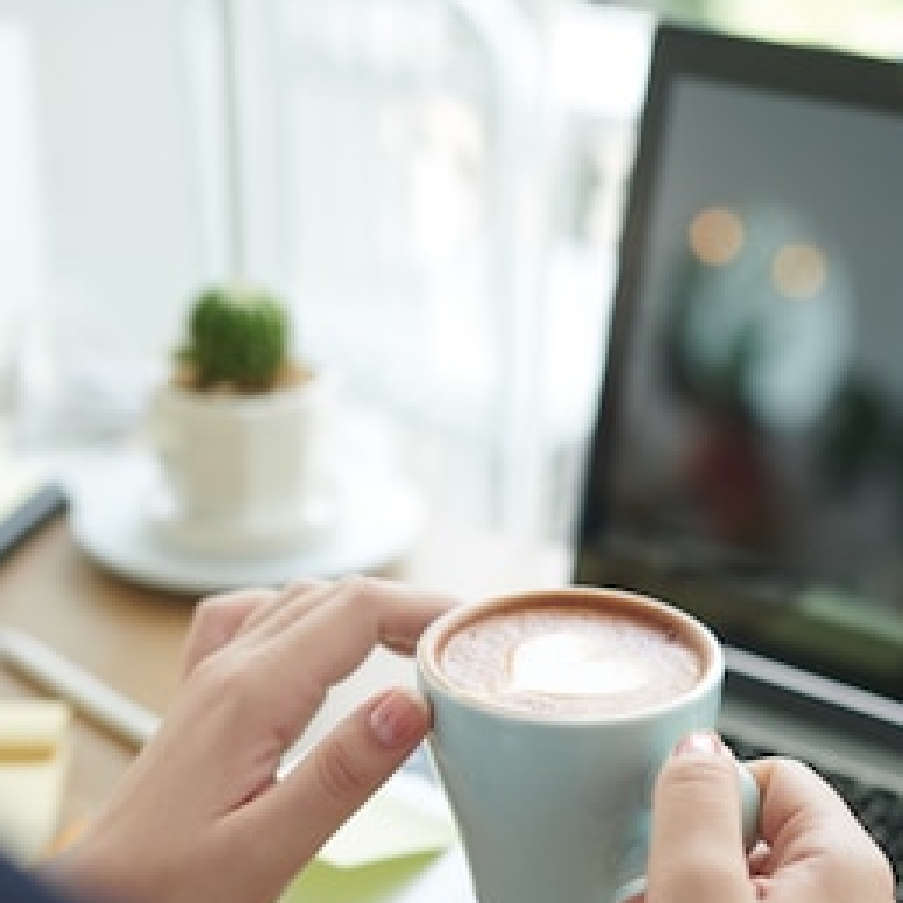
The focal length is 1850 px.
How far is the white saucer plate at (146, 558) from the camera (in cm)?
118.5
